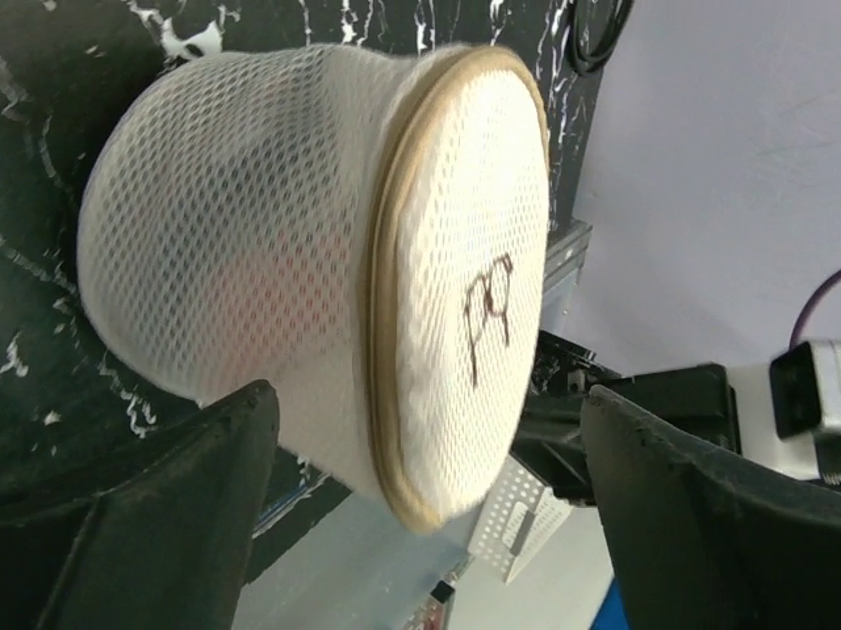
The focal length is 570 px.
Side offset from my fingertips to the white laundry bag @ column 313, row 217?
a. left by 1.2 inches b. right by 1.2 inches
a.
Report the distance the white laundry bag @ column 313, row 217 lies ahead of the fingertips along the gripper's heading.
a. 0.9 inches b. 2.7 inches c. 4.7 inches d. 1.6 inches
d.
